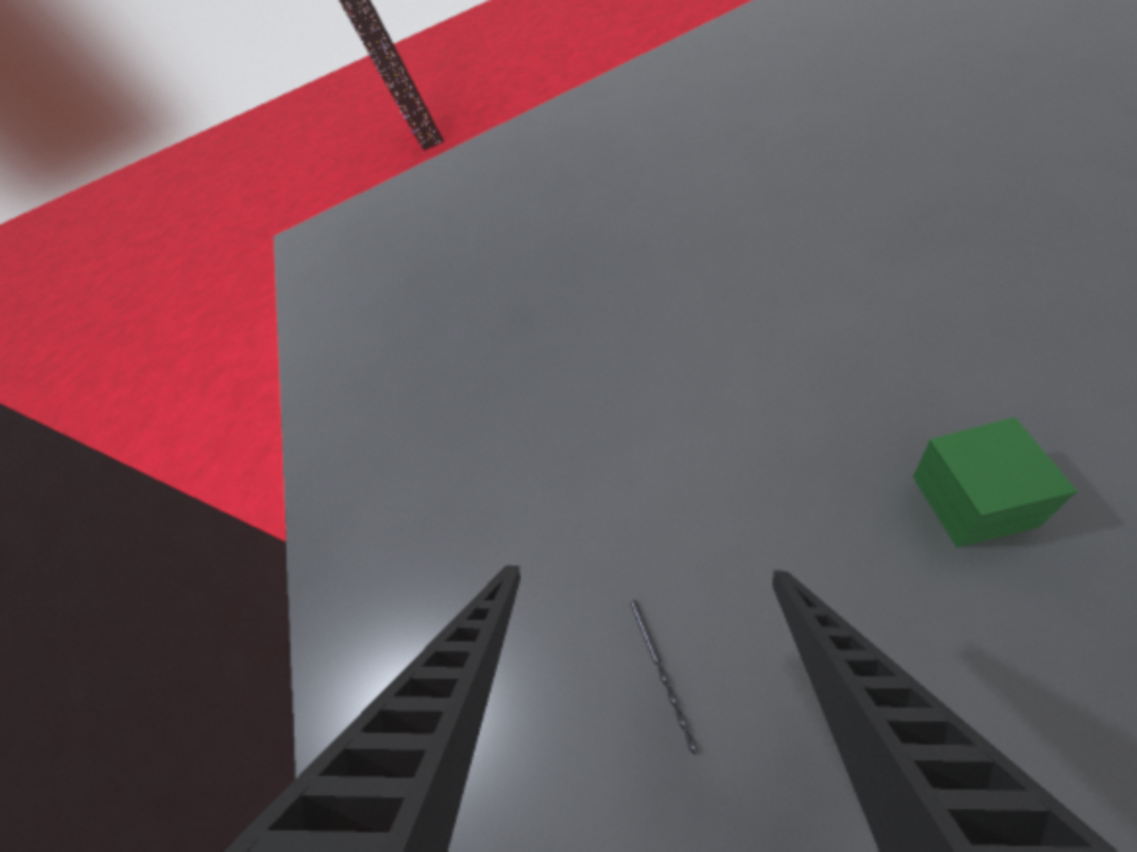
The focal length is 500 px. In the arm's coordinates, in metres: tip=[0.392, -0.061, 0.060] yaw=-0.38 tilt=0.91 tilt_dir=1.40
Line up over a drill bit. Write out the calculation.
Drill bit: pixel (662, 673)
Going straight down, the gripper lands at: (689, 642)
Gap right in the image ≈ -0.012 m
Gap up in the image ≈ -0.011 m
Image right, in the arm's axes = (cos(yaw), sin(yaw)) = (cos(-0.38), sin(-0.38)) = (0.929, -0.371)
Image up, in the arm's axes = (-sin(yaw), cos(yaw)) = (0.371, 0.929)
Move = gap right * image right + gap up * image up = -0.012 * (0.929, -0.371) + (-0.011) * (0.371, 0.929) = (-0.015, -0.006) m
Goal = tip + move = (0.392, -0.061) + (-0.015, -0.006) = (0.377, -0.067) m
Length of the move = sqrt((-0.015)^2 + (-0.006)^2) = 0.016 m
Lined up before the move (within 0.02 m)? 0.016 < 0.02, so yes
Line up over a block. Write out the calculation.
Block: pixel (991, 482)
Going straight down, the gripper lands at: (689, 642)
Gap right in the image ≈ 0.123 m
Gap up in the image ≈ 0.046 m
Image right, in the arm's axes = (cos(yaw), sin(yaw)) = (cos(-0.38), sin(-0.38)) = (0.929, -0.371)
Image up, in the arm's axes = (-sin(yaw), cos(yaw)) = (0.371, 0.929)
Move = gap right * image right + gap up * image up = 0.123 * (0.929, -0.371) + 0.046 * (0.371, 0.929) = (0.131, -0.003) m
Goal = tip + move = (0.392, -0.061) + (0.131, -0.003) = (0.523, -0.064) m
Length of the move = sqrt(0.131^2 + (-0.003)^2) = 0.131 m
Lined up before the move (within 0.02 m)? 0.131 >= 0.02, so no
